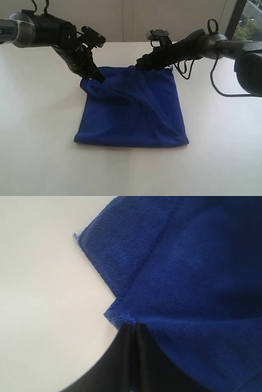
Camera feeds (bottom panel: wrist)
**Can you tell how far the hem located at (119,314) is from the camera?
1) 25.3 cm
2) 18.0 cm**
2)

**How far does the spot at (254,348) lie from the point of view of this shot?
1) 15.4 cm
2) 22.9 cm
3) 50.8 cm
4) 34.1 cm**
1)

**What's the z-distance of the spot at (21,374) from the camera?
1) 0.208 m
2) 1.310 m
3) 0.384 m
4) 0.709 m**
1)

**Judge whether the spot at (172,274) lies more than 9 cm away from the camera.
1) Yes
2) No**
1)

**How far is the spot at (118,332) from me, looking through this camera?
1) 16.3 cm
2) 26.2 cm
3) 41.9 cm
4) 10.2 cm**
4)

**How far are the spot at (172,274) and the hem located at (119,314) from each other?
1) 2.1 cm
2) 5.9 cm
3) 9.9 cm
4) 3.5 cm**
2)

